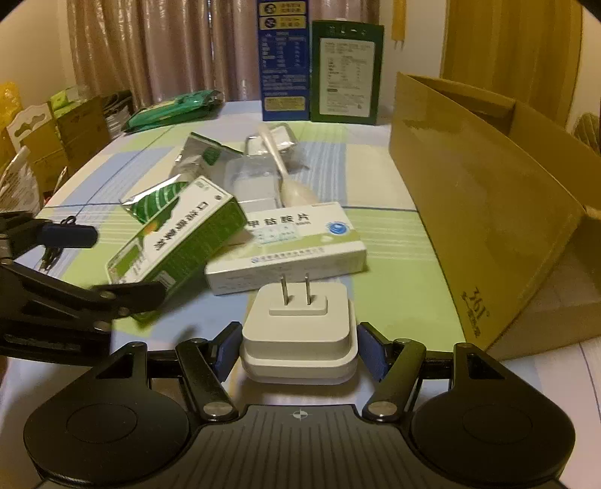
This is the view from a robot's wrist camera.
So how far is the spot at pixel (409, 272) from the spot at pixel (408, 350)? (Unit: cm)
Somewhere around 14.7 cm.
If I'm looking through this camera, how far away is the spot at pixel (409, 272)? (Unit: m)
Its depth is about 0.223 m.
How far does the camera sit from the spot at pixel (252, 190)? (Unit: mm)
About 309 mm.
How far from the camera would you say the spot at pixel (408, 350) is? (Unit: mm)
About 88 mm.
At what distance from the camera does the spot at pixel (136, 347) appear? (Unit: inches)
Approximately 3.2 in.
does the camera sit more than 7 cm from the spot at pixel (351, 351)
yes
